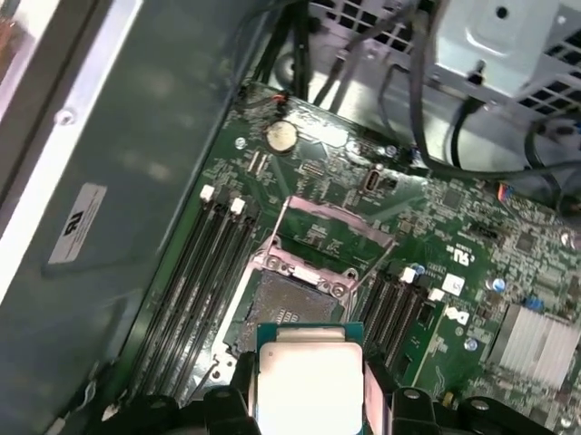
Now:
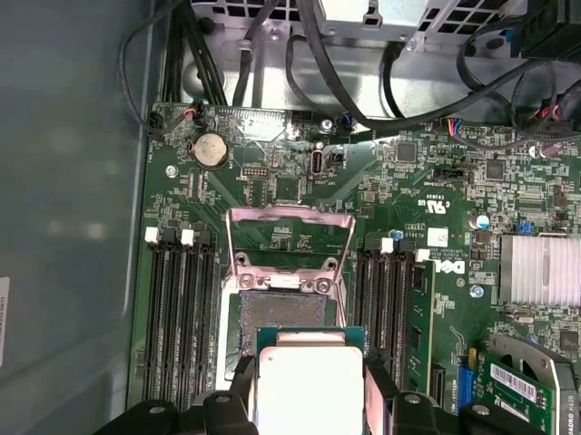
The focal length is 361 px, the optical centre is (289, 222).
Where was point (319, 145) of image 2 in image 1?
[378, 166]
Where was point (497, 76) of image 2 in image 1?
[557, 161]
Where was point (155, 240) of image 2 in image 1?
[208, 198]
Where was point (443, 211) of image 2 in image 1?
[466, 263]
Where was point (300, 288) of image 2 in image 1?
[317, 285]
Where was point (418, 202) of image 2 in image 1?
[447, 247]
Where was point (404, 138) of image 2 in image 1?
[454, 186]
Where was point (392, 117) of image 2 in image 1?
[451, 164]
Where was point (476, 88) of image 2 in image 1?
[534, 165]
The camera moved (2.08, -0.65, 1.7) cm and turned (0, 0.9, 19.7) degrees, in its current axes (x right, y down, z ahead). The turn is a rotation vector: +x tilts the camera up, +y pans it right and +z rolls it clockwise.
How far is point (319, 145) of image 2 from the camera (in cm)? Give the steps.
In image 1: (378, 166)
Lens distortion: small
Corrected for the turn = (378, 166) rotated by (0, -0.9, -19.7) degrees = (348, 141)
Parallax in x = 348 - 319 = 29 px
Pixels from centre = 348 - 289 = 59 px
Depth = (focal length * move right - pixels from centre * move ahead) / parallax = (361 * 2.08 - 59 * 1.7) / 29 = (750.88 - 100.3) / 29 = 650.58 / 29 = 22.4 cm
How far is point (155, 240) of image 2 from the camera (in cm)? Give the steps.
In image 1: (208, 198)
Lens distortion: small
Corrected for the turn = (208, 198) rotated by (0, -0.9, -19.7) degrees = (199, 228)
Parallax in x = 199 - 155 = 44 px
Pixels from centre = 199 - 289 = -90 px
Depth = (focal length * move right - pixels from centre * move ahead) / parallax = (361 * 2.08 - (-90) * 1.7) / 44 = (750.88 - (-153)) / 44 = 903.88 / 44 = 20.5 cm
